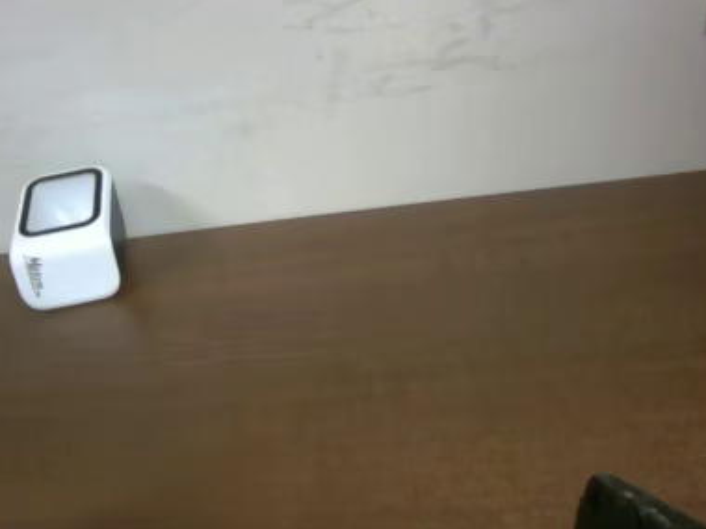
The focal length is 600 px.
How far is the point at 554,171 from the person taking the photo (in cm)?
63.1

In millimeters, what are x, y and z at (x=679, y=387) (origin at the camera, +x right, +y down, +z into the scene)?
(182, 70, 363)

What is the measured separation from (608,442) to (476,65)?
0.376 meters

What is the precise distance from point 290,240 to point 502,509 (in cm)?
35.4

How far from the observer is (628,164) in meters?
0.633

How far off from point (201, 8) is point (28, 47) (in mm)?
173

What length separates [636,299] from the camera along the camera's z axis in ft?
1.459

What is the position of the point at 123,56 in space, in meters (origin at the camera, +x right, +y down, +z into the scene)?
(-0.219, -0.199, 0.557)

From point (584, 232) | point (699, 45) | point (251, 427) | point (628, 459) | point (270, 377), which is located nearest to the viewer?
point (628, 459)

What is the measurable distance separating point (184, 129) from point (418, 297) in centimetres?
29.5

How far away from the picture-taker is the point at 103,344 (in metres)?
0.456

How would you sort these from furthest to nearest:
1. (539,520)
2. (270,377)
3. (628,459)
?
(270,377)
(628,459)
(539,520)

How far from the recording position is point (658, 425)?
33.7cm

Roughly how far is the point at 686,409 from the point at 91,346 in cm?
40.1

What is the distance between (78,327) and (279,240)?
0.681 feet

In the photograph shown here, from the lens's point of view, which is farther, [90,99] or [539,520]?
[90,99]

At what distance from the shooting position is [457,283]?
48.9cm

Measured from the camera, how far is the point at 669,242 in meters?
0.513

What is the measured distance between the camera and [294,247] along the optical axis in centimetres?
57.4

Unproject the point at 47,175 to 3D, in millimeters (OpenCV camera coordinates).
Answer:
(-322, -95, 602)

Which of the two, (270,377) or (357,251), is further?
(357,251)

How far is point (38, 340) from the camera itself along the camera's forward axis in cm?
47.1
